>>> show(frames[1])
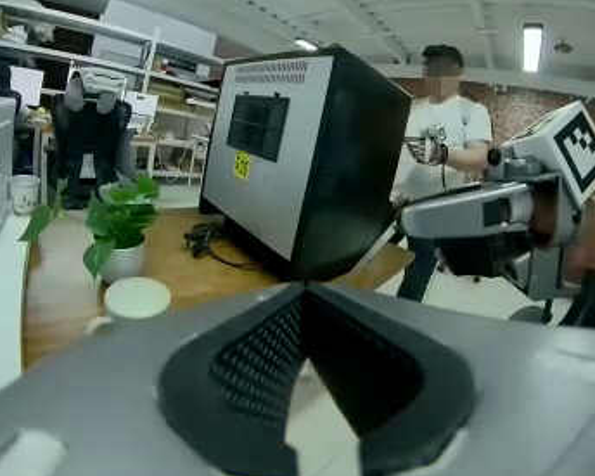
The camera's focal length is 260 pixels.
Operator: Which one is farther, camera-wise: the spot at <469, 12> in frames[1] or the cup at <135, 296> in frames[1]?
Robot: spot at <469, 12> in frames[1]
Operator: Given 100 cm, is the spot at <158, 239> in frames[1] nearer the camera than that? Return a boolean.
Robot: true
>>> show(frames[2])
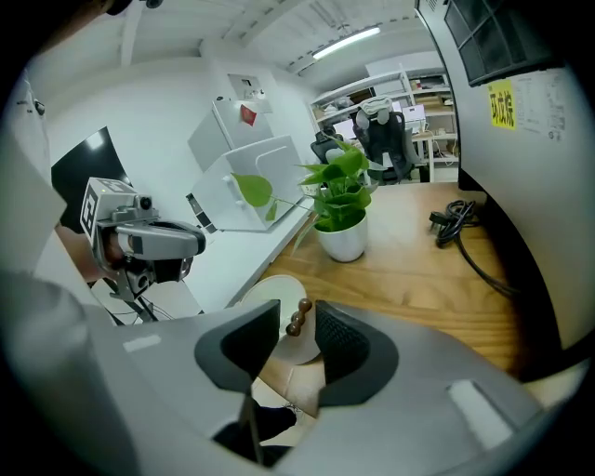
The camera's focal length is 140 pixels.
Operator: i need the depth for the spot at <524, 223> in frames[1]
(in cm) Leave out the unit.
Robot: 17.8
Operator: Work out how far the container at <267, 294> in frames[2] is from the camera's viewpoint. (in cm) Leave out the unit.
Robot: 14.9
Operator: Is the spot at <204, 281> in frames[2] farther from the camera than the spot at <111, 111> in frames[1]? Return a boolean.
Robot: false
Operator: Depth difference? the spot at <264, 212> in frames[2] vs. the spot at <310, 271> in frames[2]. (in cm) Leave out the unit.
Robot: 12.7
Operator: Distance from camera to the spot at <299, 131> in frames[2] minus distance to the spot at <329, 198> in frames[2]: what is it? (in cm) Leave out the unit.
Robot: 190.1
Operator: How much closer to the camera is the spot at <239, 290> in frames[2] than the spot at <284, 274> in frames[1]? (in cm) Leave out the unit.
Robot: 26.3
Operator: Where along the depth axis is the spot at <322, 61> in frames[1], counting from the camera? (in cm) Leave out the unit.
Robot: 39.1
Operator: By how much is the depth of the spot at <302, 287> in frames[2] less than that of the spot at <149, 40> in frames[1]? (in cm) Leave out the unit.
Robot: 211.5
